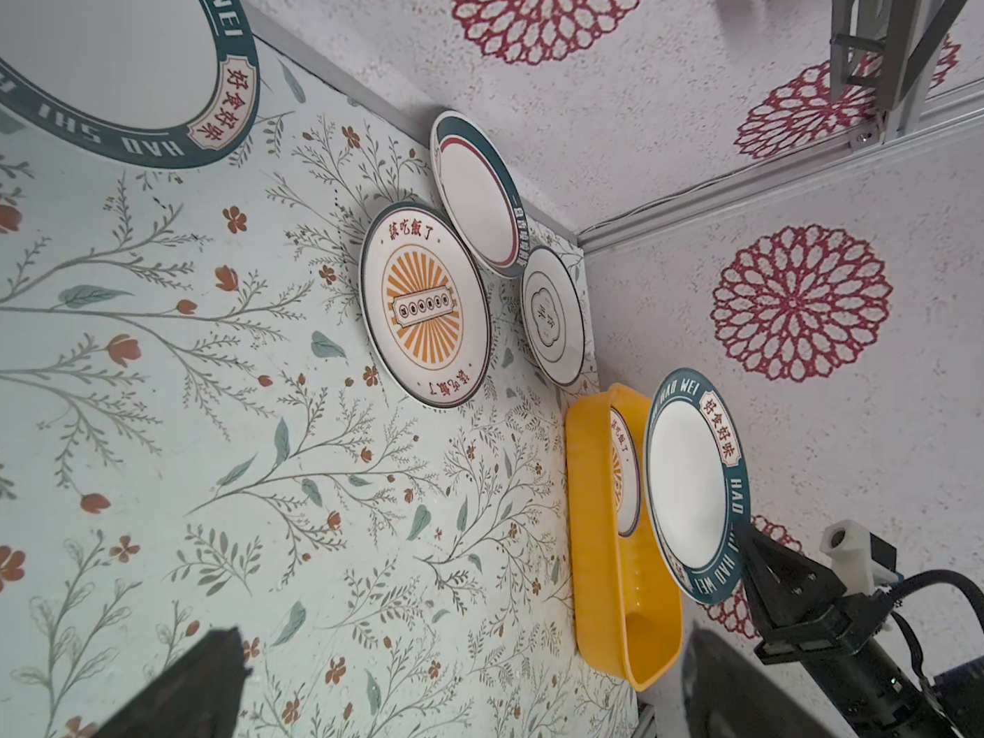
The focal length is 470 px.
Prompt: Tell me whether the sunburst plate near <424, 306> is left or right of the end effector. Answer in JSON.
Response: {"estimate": "left"}

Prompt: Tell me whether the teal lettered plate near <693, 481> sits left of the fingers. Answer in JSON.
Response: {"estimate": false}

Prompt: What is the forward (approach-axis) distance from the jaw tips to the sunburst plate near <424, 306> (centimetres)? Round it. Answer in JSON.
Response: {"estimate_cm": 37}

